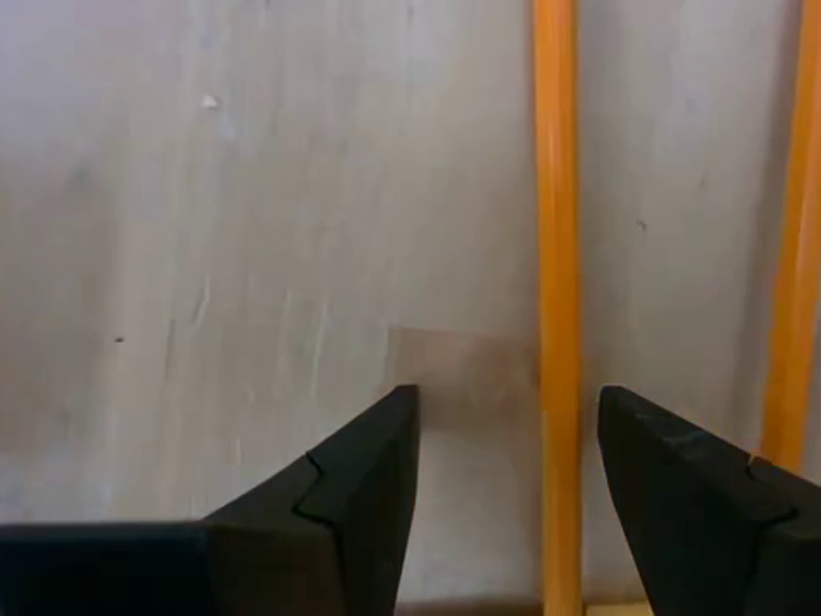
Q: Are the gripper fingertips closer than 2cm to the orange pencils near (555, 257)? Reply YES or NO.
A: NO
